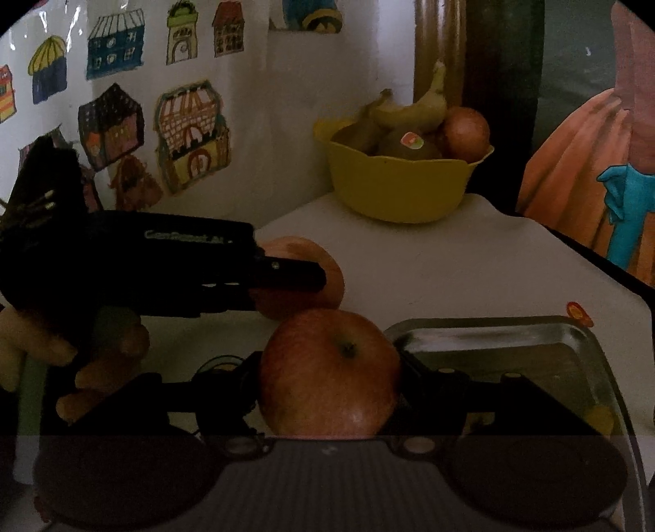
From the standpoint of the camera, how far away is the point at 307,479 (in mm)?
45

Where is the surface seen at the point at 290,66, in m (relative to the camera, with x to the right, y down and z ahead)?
(-0.046, -0.257, 0.292)

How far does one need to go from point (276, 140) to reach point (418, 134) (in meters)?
0.165

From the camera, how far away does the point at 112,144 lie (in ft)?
0.614

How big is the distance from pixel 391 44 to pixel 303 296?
43.0 cm

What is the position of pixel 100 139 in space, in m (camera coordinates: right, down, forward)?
(-0.189, -0.119, 0.176)

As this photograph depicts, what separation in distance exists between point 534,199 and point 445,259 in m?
0.419

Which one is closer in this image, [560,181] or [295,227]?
[295,227]

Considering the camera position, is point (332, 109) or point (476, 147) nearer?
point (476, 147)

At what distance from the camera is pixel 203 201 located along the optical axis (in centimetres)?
28.8

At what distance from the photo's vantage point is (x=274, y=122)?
314mm

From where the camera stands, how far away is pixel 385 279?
0.937ft

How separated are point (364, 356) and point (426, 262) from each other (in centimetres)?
22.0

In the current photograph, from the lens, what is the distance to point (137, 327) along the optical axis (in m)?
0.134

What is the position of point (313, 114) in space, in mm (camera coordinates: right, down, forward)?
(-21, -220, 354)

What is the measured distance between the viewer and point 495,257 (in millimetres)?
311

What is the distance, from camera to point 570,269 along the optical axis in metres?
0.295

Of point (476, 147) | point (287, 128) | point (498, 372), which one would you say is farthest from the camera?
point (287, 128)

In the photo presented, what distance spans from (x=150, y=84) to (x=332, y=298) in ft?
0.799

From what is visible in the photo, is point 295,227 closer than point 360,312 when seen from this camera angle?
No

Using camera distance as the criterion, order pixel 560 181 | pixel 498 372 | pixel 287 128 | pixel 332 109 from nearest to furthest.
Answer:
pixel 498 372 < pixel 287 128 < pixel 332 109 < pixel 560 181

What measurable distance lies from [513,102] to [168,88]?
59.8 centimetres

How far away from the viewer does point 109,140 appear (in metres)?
0.184
